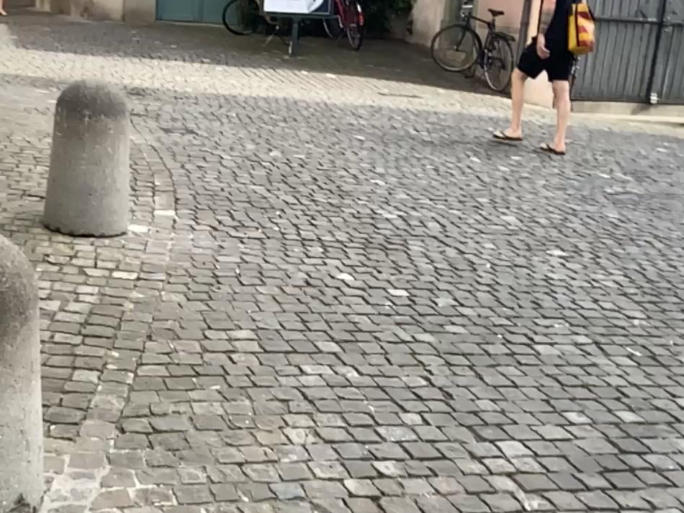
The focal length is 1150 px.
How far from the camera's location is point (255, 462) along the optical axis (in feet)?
10.4

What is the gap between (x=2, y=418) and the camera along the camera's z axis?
8.41 feet

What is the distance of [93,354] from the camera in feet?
12.6

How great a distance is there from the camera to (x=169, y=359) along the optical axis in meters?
3.88

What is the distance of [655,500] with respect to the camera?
3.32m

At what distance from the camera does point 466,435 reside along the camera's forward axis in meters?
3.58

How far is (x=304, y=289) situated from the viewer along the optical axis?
4847 mm

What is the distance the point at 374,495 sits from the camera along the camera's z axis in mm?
3081

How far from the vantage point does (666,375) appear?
4429mm
